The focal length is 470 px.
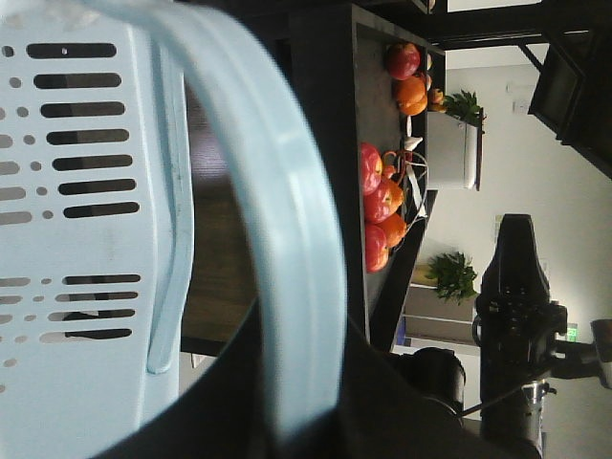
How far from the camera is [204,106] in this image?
68mm

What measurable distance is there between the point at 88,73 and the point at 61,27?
24 mm

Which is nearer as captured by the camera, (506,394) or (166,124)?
(166,124)

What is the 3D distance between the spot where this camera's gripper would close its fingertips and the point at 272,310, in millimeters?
53

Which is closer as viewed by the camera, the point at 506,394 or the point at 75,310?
the point at 75,310

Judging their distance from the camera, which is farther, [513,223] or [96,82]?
[513,223]

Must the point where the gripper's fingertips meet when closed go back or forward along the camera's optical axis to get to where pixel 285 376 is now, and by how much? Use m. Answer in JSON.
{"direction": "back", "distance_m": 0.048}

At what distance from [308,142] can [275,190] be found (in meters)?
0.010

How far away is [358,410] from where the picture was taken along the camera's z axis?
0.071 m

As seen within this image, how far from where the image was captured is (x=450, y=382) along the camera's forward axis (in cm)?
41.8

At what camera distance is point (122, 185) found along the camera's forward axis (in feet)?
0.848

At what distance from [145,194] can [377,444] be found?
22.5 cm

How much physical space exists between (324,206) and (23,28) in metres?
0.222

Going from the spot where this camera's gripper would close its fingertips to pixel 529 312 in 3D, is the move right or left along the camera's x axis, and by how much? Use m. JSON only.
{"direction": "right", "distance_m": 0.190}

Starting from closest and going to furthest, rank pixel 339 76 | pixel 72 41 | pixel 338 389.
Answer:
pixel 338 389, pixel 72 41, pixel 339 76

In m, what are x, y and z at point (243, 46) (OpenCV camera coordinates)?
(-0.008, -0.025, 0.073)

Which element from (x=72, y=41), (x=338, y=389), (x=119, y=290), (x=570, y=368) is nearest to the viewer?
(x=338, y=389)

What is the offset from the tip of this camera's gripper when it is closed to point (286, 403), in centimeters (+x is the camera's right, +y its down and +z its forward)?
(-0.2, 0.0, -4.8)

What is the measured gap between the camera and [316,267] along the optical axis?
0.069m

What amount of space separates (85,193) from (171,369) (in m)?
0.115

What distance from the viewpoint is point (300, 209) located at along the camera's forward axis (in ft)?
0.221

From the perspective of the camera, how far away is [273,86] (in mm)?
72

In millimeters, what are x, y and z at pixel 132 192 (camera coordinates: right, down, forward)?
(-90, -9, 261)

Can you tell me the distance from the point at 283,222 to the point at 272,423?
3.0 cm

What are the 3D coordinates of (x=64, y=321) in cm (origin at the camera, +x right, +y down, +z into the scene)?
(-12.7, 6.2, 26.0)

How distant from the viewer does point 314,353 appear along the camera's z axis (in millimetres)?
72

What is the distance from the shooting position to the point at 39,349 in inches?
9.98
